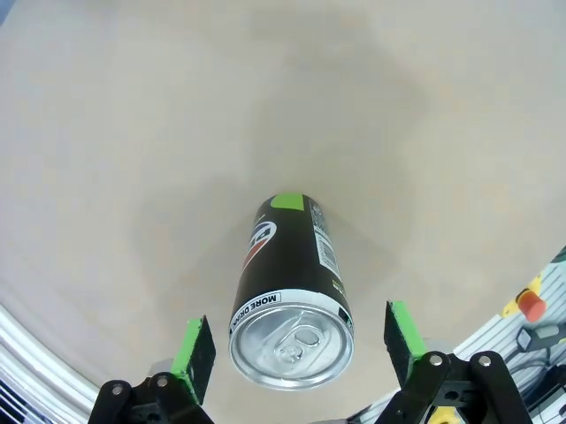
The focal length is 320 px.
From the camera's point of view, which is nearer: pixel [319, 275] or pixel [420, 170]?
Pixel [319, 275].
From the camera's point of view, which is nearer: the can @ [292, 300] or pixel [548, 238]?
The can @ [292, 300].
From the camera's point of view, which is nearer: pixel [334, 311] or pixel [137, 48]?
Pixel [334, 311].
How far off is pixel [483, 267] from whoever took this picture?
About 27.3 cm.
What depth would a depth sensor at the camera report for pixel [388, 299]?
About 28.5 cm.
I need the actual distance from the can @ [292, 300] to pixel [388, 299], not the on-screen one.
About 19.4 cm.
In the actual world, pixel [420, 170] is how far from pixel [483, 267]?
About 12.6 cm.
